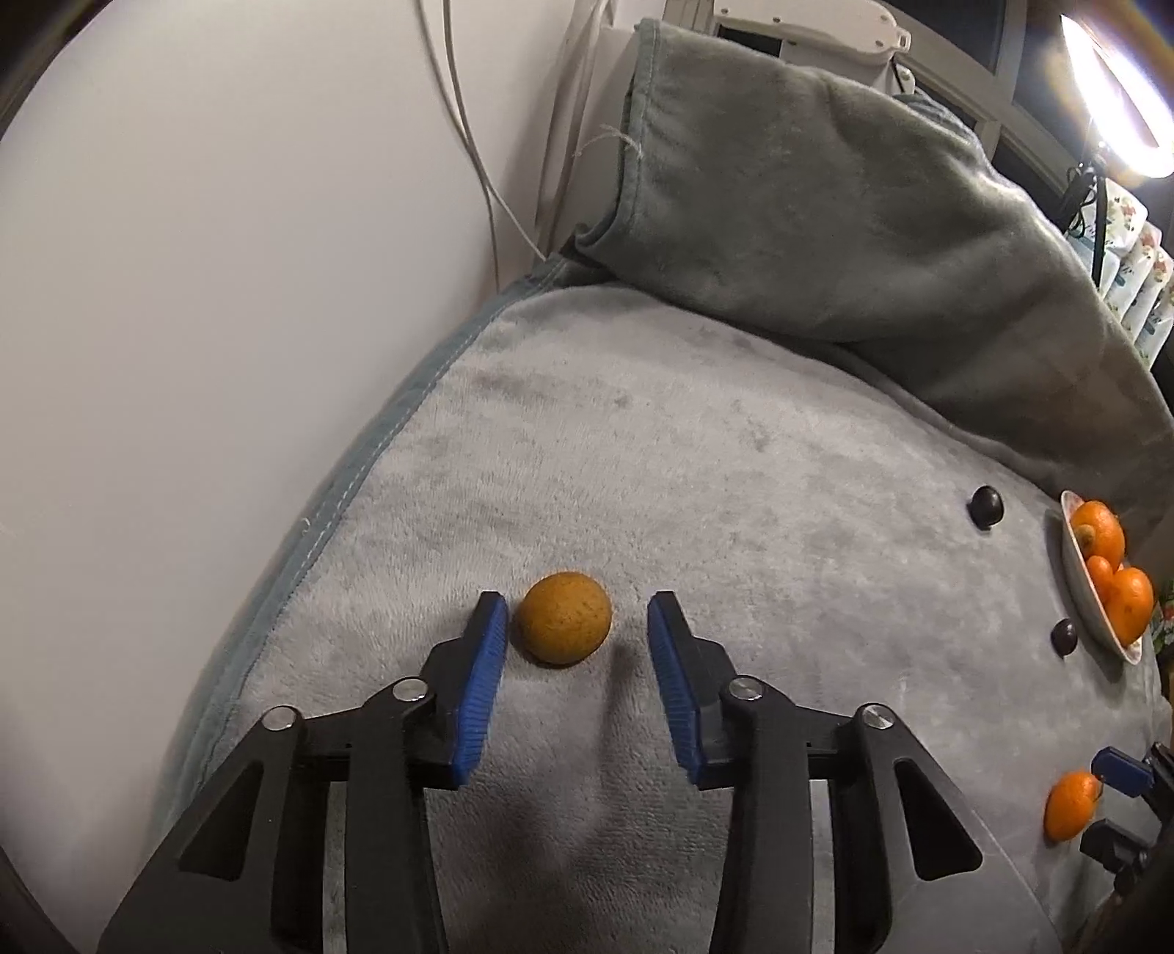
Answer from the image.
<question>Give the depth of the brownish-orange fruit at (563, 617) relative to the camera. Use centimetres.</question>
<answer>11.3</answer>
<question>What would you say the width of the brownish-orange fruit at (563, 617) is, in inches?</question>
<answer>1.0</answer>
